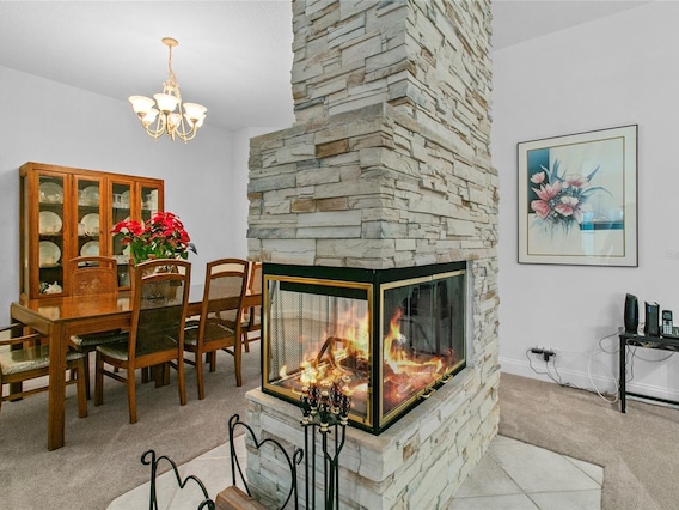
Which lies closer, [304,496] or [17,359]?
[304,496]

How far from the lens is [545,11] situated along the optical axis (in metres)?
2.71

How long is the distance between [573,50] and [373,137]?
2.67 meters

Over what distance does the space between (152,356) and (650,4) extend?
411 cm

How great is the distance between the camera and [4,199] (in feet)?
11.5

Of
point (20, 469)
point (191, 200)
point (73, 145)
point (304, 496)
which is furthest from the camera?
point (191, 200)

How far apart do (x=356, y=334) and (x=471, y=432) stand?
94cm

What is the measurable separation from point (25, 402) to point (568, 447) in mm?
3429

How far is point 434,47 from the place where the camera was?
153 centimetres

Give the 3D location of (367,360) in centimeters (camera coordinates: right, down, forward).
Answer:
(10, 39, 137)

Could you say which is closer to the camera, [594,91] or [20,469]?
[20,469]

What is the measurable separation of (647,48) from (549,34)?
2.15 ft

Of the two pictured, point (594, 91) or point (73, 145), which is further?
point (73, 145)

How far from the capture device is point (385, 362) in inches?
52.4

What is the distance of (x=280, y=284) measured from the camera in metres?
1.52

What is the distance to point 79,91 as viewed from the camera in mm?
3928

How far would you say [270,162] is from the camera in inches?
59.0

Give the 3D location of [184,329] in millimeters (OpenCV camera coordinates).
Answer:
(-1118, 539, 2664)

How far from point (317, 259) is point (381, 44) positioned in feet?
2.67

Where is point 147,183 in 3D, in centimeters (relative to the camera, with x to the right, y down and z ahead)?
(-220, -81, 422)

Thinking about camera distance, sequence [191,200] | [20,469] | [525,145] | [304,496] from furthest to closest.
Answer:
[191,200] → [525,145] → [20,469] → [304,496]

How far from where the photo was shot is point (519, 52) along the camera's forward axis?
10.3 ft

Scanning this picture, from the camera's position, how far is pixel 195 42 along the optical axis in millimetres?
3018
